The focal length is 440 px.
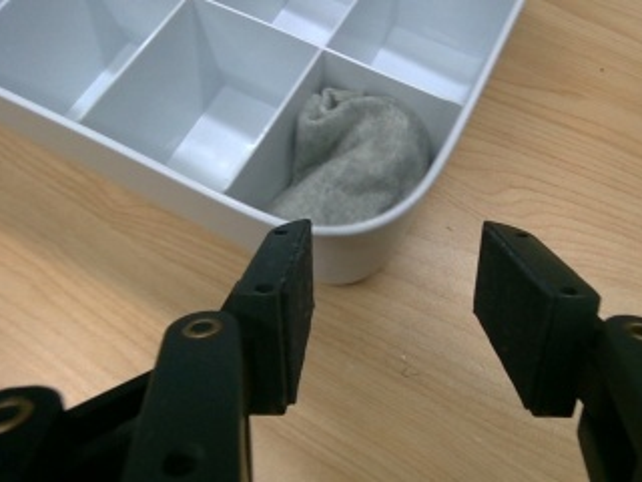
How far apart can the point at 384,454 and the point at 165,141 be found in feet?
0.547

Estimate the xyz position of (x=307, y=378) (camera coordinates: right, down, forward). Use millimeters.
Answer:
(-5, 56, 180)

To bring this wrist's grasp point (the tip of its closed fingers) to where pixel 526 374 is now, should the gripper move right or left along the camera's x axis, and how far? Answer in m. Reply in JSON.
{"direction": "right", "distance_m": 0.018}

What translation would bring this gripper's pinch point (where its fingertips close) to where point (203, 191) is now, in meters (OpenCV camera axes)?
(-0.051, -0.020, 0.013)

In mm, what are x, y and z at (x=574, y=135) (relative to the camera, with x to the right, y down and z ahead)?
(131, -54, 213)

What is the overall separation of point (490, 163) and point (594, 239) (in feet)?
0.199

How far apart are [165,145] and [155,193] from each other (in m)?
0.044

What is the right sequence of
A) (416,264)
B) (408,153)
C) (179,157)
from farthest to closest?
(179,157)
(416,264)
(408,153)

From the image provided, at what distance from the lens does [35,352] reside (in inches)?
7.55

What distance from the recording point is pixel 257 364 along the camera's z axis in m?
0.076

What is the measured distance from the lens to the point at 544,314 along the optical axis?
6.9 cm

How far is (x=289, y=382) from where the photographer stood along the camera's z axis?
0.078 m

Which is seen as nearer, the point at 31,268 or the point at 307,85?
the point at 307,85

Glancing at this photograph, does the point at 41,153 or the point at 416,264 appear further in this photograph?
the point at 41,153

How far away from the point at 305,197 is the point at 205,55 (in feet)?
0.302

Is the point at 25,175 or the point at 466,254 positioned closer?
the point at 466,254

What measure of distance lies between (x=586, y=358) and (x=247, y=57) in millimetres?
183

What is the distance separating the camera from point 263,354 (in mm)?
75

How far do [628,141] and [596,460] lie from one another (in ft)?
0.683

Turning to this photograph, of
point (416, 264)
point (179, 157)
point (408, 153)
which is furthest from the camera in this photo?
point (179, 157)

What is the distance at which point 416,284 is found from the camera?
19.1 cm

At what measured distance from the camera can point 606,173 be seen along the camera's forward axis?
20.5 centimetres

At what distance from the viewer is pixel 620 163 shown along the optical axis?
0.676 feet

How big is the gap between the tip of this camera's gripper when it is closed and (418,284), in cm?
8.4

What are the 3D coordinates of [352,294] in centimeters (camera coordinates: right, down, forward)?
(1.4, 2.3, 19.1)

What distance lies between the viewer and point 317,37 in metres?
0.241

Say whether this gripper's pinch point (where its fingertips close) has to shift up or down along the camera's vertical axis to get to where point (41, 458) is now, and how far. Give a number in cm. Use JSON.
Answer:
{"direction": "down", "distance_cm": 1.8}
